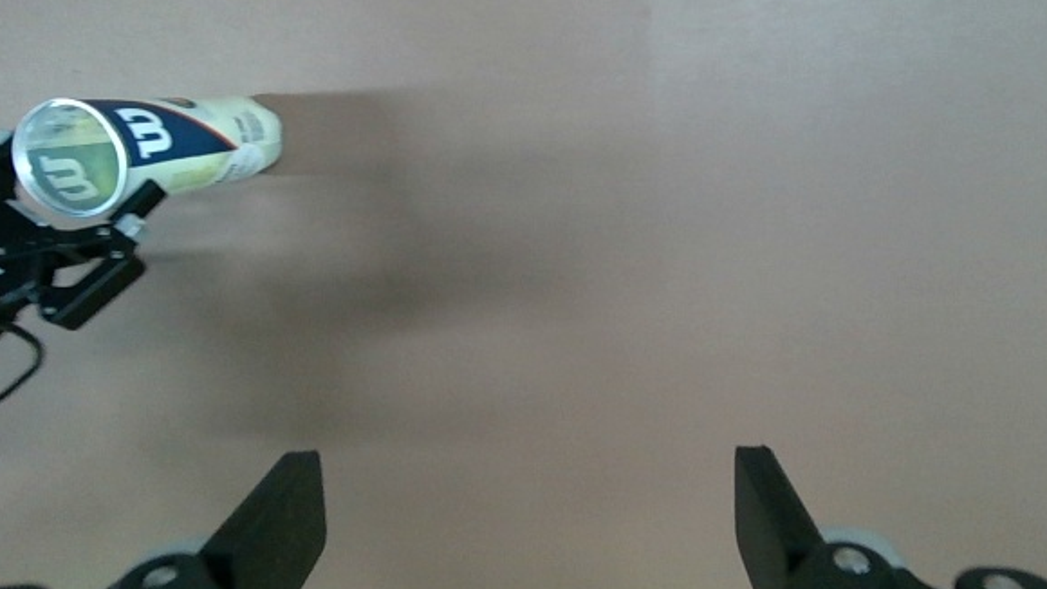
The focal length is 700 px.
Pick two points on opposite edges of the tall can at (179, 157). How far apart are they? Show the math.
Actual size ≈ 20.7 cm
Edges: (13, 157), (278, 157)
Apparent size = 278 − 13 = 265 px
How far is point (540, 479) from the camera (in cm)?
67.8
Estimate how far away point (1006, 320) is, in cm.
60.7
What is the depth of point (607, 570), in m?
0.689
